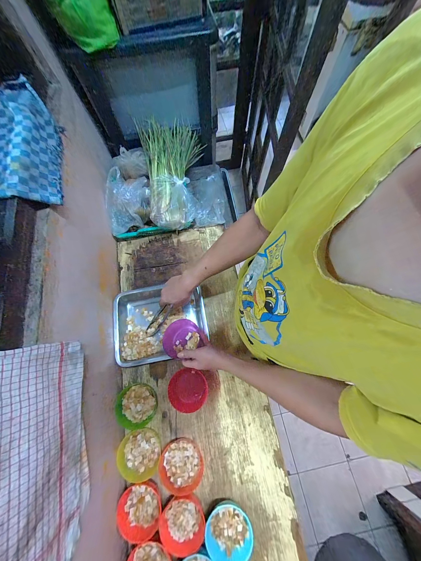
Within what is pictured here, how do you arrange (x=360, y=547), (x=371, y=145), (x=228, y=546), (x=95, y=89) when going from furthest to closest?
(x=360, y=547)
(x=95, y=89)
(x=228, y=546)
(x=371, y=145)

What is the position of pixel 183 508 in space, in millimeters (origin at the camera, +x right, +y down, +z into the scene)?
(-71, 587, 508)

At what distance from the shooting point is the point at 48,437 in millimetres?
343

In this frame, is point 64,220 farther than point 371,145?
Yes

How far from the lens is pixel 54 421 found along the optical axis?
36.0cm

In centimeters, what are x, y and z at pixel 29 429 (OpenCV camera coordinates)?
(-29.2, 24.1, 31.8)

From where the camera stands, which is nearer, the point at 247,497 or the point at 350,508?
the point at 247,497

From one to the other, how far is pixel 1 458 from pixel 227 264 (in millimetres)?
497

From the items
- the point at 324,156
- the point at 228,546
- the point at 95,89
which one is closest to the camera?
the point at 324,156

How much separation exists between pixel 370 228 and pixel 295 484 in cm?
155.1

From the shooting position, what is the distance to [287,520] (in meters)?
0.507

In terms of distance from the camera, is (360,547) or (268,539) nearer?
(268,539)

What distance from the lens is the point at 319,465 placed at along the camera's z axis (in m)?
1.131

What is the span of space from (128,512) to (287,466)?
1.019 metres

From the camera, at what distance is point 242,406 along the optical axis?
0.600 m

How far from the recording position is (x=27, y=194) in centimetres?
42.2

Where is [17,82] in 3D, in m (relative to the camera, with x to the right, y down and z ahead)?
(-0.502, -0.516, 0.514)

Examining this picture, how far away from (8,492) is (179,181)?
0.882 meters

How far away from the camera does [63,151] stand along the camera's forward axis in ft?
1.859

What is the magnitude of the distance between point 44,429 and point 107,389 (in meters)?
0.212

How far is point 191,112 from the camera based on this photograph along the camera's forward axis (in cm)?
103.4

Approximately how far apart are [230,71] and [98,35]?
1019mm

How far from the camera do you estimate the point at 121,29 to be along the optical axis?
0.644m
